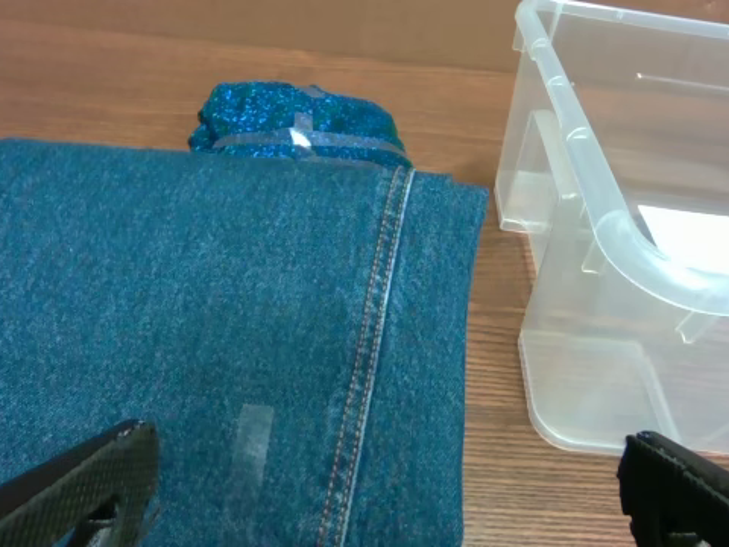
How much approach distance remains between the fingertips and the container at (728, 292)?
Close to 2.3 inches.
Report the horizontal and vertical correction that brings the gripper in line with the container at (728, 292).
Translate 3.9 inches to the right and 0.1 inches up.
